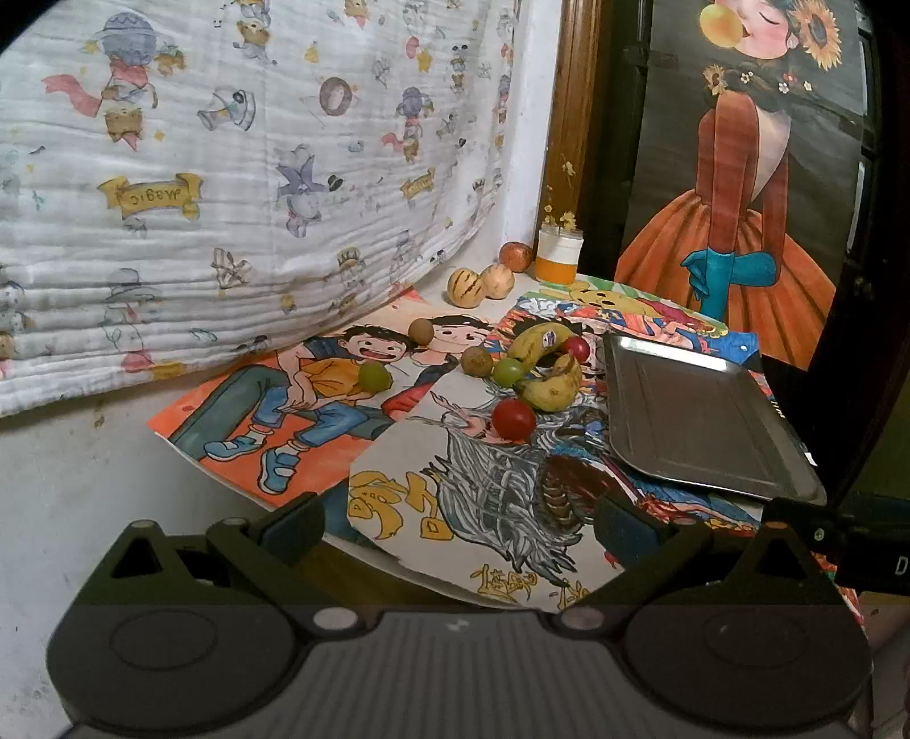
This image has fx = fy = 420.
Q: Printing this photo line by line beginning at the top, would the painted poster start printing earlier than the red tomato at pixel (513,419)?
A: yes
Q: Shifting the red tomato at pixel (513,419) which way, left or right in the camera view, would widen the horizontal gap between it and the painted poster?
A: left
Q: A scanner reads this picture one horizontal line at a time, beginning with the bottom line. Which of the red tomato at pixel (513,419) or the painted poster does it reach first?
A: the red tomato
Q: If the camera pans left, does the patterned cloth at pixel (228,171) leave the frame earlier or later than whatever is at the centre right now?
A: later
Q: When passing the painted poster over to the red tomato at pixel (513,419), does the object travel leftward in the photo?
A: yes
